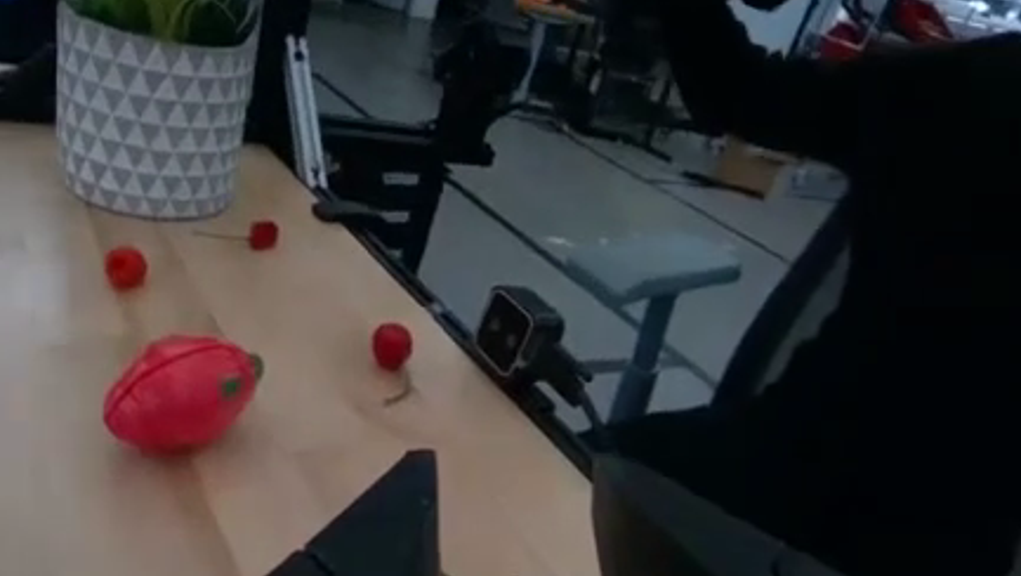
To pick up the white plant pot at x=152, y=95, how wide is it across?
a. 22.0cm
b. 38.6cm
c. 12.5cm
d. 67.7cm
c. 12.5cm
Let me know the depth of the white plant pot at x=152, y=95.
a. 51.2cm
b. 82.7cm
a. 51.2cm
